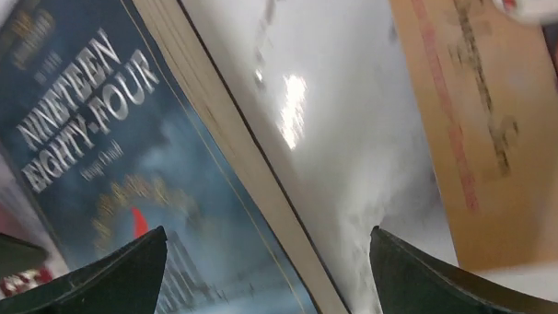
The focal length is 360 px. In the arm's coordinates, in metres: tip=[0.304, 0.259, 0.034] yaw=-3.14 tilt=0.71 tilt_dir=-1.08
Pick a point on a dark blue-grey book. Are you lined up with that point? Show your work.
Dark blue-grey book: pixel (117, 124)
Spot straight below the gripper: (267, 238)
Gap right in the image ~ -0.072 m
Gap up in the image ~ 0.045 m
Image right, in the arm's axes = (cos(yaw), sin(yaw)) = (cos(-3.14), sin(-3.14)) = (-1.000, -0.002)
Image up, in the arm's axes = (-sin(yaw), cos(yaw)) = (0.002, -1.000)
Move = gap right * image right + gap up * image up = -0.072 * (-1.000, -0.002) + 0.045 * (0.002, -1.000) = (0.072, -0.045) m
Target = tip + move = (0.304, 0.259) + (0.072, -0.045) = (0.376, 0.214) m
Distance to move = sqrt(0.072**2 + (-0.045)**2) = 0.085 m
Lined up (within 0.02 m)? 0.085 >= 0.02, so no
